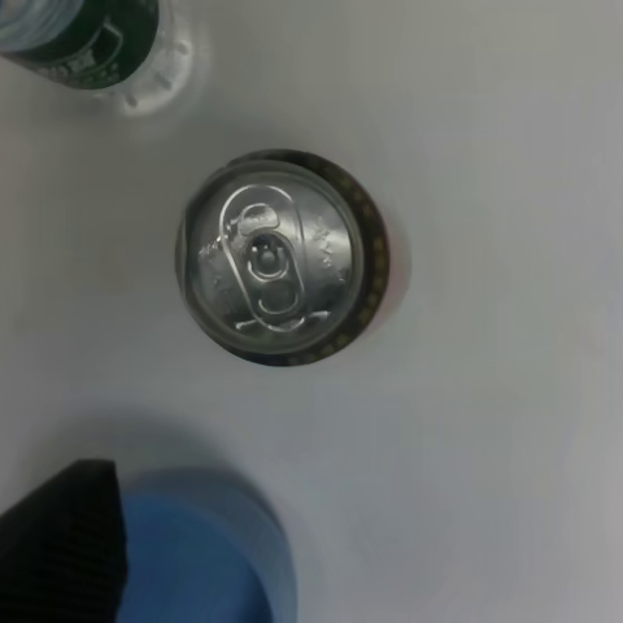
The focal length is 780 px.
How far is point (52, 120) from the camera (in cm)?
34.4
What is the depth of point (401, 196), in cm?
32.8
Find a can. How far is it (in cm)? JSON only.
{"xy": [283, 245], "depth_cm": 22.0}
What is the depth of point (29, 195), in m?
0.35
